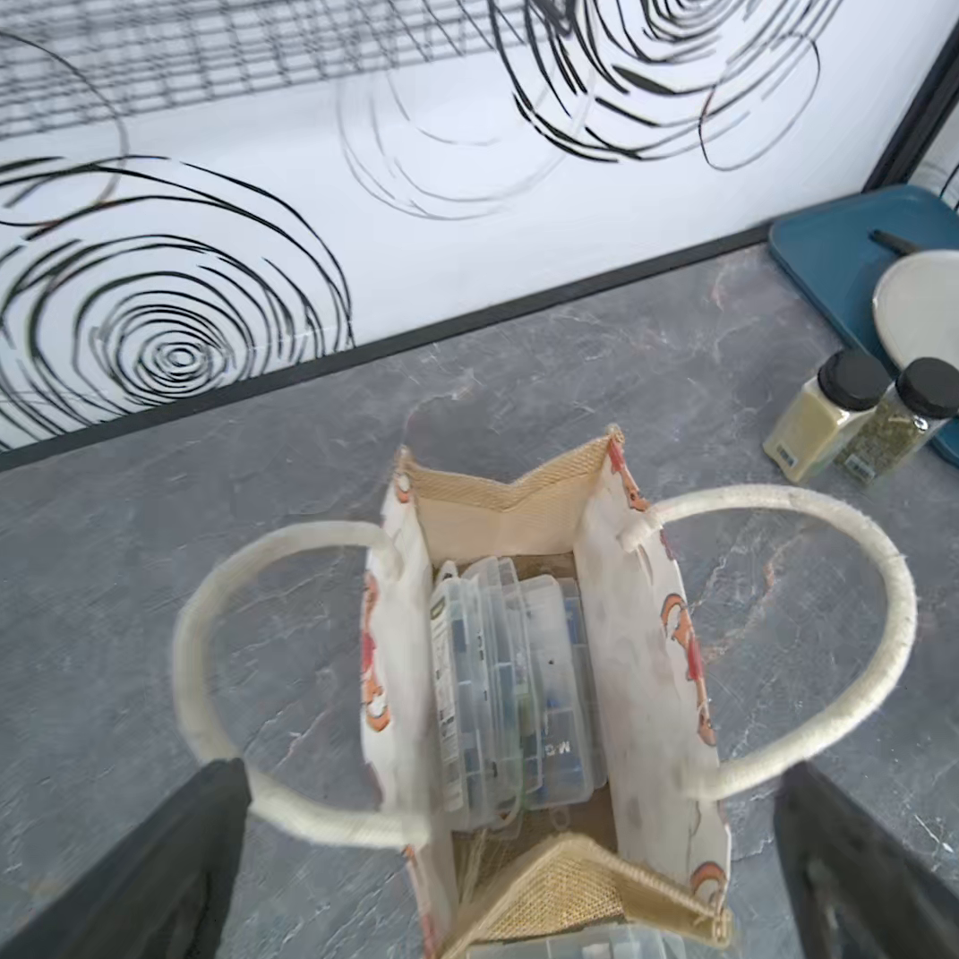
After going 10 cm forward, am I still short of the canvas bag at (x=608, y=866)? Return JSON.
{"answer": false}
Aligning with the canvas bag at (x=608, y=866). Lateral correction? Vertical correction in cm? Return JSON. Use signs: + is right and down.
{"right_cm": 3.8, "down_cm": 15.7}
